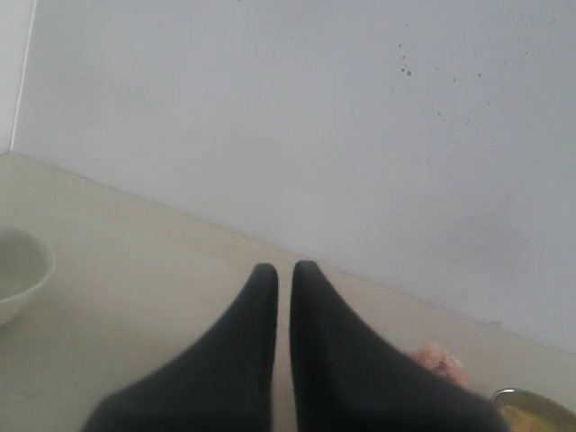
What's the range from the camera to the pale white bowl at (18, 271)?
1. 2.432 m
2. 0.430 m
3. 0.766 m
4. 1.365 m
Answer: 2. 0.430 m
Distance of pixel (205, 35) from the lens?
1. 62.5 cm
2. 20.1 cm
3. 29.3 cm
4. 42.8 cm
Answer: 1. 62.5 cm
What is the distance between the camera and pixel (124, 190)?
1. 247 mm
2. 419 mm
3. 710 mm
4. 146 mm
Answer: 3. 710 mm
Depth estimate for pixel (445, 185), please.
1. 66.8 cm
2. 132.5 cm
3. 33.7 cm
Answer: 1. 66.8 cm
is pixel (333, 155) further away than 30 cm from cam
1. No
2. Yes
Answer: 2. Yes
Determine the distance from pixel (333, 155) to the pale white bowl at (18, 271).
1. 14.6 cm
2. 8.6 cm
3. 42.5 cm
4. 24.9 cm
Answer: 3. 42.5 cm
